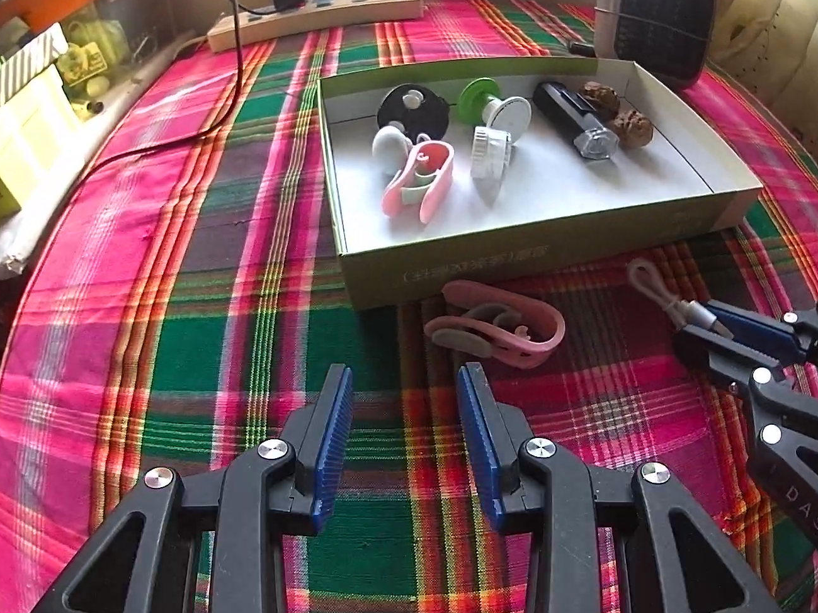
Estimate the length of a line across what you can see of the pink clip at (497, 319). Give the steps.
Real size ≈ 2.6 cm
Opposite edges: (486, 357), (506, 290)
Apparent size = √((506 - 486)² + (357 - 290)²) = 70 px
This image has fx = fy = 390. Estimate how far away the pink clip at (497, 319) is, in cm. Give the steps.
Depth = focal length × real size / apparent size = 390 × 2.6 / 70 = 14.5 cm
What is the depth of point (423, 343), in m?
0.150
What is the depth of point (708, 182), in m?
0.194
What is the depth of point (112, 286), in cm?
17.4
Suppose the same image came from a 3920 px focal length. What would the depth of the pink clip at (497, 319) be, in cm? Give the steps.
Depth = focal length × real size / apparent size = 3920 × 2.6 / 70 = 145.6 cm
